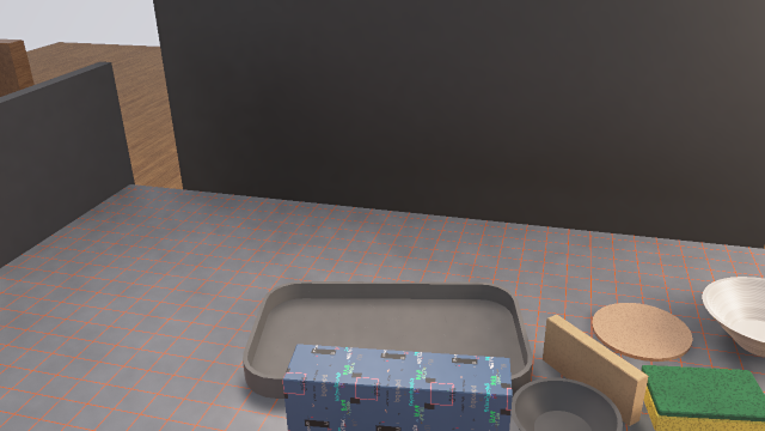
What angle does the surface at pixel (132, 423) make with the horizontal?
0°
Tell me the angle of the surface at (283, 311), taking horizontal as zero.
0°
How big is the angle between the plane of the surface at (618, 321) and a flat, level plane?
0°
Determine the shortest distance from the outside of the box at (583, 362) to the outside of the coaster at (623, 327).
5.7 centimeters
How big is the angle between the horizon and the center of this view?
26°
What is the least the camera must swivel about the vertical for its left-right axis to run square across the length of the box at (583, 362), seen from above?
30°
